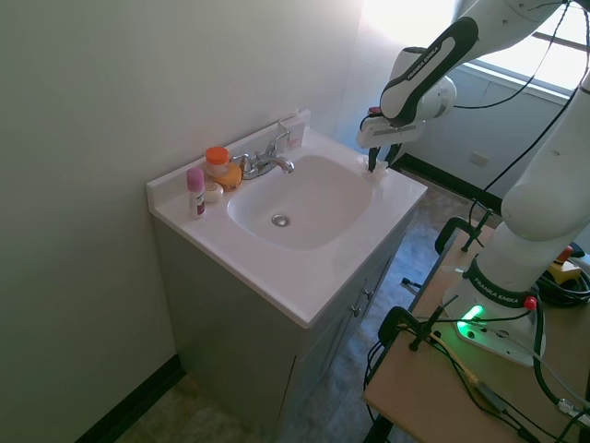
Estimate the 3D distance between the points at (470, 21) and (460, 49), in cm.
4.5
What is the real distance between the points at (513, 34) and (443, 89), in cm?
18.4
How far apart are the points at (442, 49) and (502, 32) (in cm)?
9.8
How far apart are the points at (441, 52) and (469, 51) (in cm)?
5.0
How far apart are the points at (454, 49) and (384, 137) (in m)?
0.339
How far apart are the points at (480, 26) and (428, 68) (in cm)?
10.8
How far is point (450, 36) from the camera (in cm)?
65.6
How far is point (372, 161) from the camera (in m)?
1.038
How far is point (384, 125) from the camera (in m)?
0.948
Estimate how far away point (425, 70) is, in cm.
70.9
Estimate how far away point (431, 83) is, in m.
0.712
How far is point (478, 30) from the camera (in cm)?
62.8
